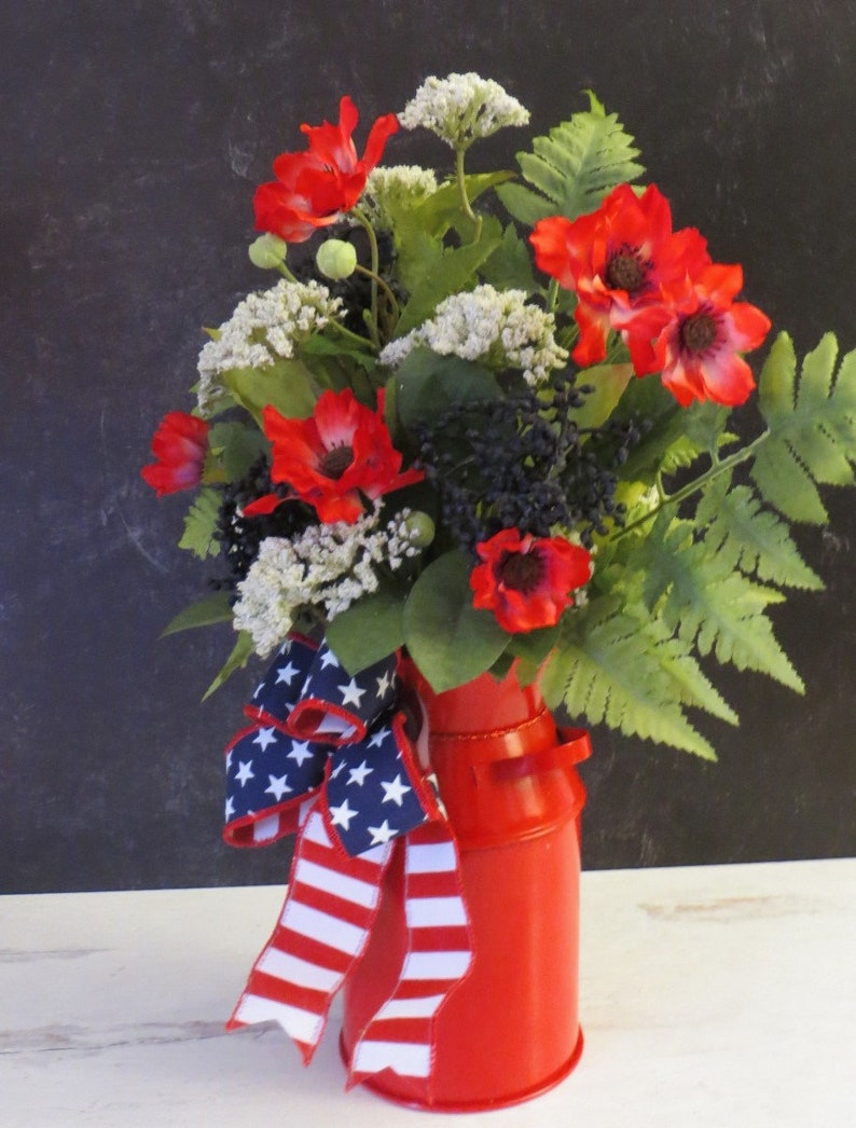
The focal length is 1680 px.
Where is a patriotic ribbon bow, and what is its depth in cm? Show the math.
Location: (345, 854)
Endpoints: (308, 641), (380, 1071)
Size in the image = √((380 − 308)² + (1071 − 641)²) = 436 px
Actual size ≈ 24.1 cm
Distance = focal length × actual size / size in the image = 1680 × 24.1 / 436 = 92.9 cm
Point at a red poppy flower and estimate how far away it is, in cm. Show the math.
Location: (617, 261)
Endpoints: (574, 313), (671, 216)
Size in the image = √((671 − 574)² + (313 − 216)²) = 137 px
Actual size ≈ 6.9 cm
Distance = focal length × actual size / size in the image = 1680 × 6.9 / 137 = 84.6 cm
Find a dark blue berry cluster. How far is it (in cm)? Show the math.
Location: (523, 465)
Endpoints: (417, 465), (625, 458)
Size in the image = √((625 − 417)² + (465 − 458)²) = 208 px
Actual size ≈ 10.6 cm
Distance = focal length × actual size / size in the image = 1680 × 10.6 / 208 = 85.6 cm
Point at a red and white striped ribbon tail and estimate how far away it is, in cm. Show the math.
Location: (313, 935)
Endpoints: (281, 1026), (344, 852)
Size in the image = √((344 − 281)² + (1026 − 852)²) = 185 px
Actual size ≈ 10.4 cm
Distance = focal length × actual size / size in the image = 1680 × 10.4 / 185 = 94.4 cm
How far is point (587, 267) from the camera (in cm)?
83.9
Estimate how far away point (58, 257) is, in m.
1.219
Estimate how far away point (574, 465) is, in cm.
87.0
